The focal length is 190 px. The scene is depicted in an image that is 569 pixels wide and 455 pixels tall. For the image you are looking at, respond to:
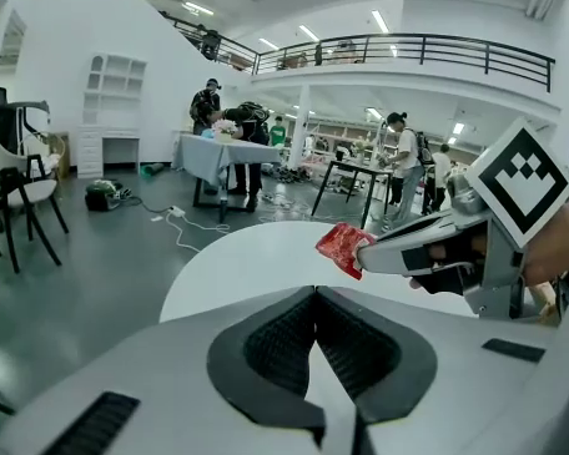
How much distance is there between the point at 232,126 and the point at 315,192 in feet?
7.794

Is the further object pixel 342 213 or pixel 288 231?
pixel 342 213

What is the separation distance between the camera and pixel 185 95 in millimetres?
3265

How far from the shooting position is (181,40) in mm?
2535

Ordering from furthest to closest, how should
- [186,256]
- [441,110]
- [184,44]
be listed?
[441,110]
[184,44]
[186,256]

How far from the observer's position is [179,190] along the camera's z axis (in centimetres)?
258.3

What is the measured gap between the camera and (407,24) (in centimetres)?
219.4

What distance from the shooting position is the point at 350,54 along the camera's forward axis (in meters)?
3.474

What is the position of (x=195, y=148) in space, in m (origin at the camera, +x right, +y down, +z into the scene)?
(-0.854, -0.700, 1.617)

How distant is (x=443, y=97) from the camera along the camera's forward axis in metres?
2.466

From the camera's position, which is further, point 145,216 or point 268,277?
point 145,216

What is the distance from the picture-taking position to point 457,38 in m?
1.609

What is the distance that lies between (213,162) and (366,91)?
4.353 meters

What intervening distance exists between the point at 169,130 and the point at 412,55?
5571mm

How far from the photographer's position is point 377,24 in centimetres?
365.2

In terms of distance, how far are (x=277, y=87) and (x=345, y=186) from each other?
3914 mm

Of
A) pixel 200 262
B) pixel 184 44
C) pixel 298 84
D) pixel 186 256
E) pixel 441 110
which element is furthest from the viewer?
pixel 298 84

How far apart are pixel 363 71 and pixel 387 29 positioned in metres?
3.901

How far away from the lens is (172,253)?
1.392 metres

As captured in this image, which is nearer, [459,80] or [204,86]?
[459,80]

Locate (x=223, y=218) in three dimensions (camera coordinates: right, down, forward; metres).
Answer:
(-0.635, -0.081, 1.984)

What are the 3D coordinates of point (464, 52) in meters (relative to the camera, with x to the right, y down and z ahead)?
(3.579, -3.400, 1.711)

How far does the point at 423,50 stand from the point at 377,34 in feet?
4.097
